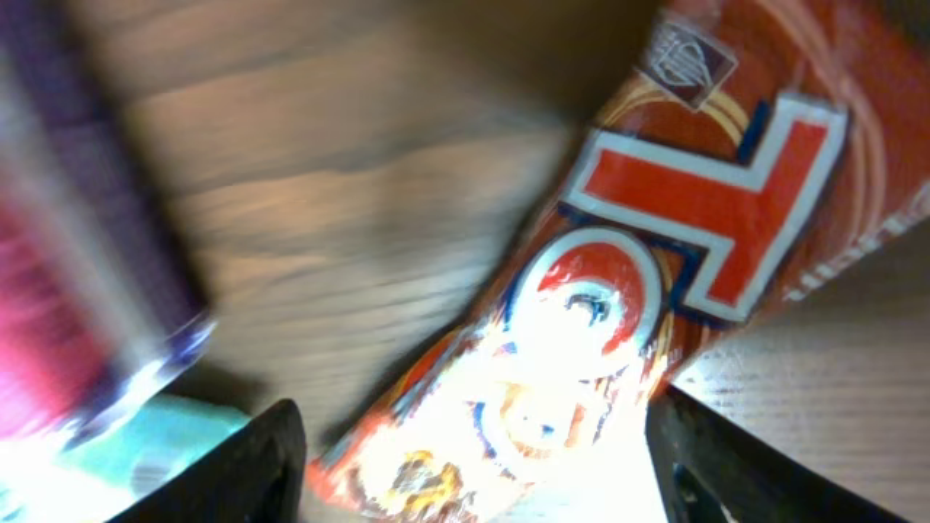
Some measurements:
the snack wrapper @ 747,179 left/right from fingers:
Right 0.048 m
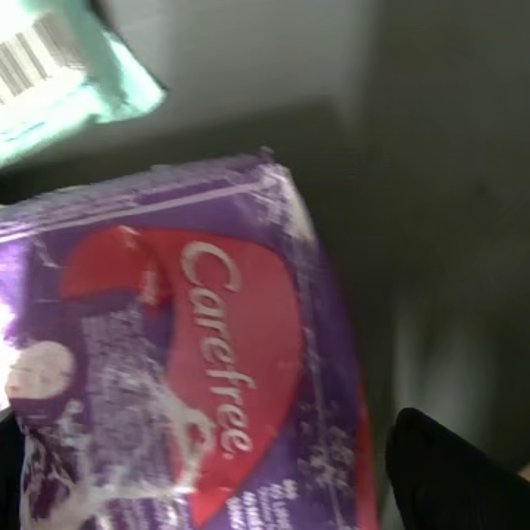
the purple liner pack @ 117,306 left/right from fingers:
Left 0.016 m
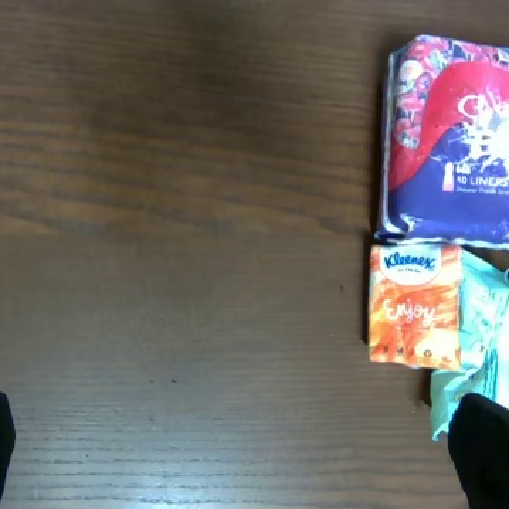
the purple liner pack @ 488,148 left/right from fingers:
Right 0.150 m
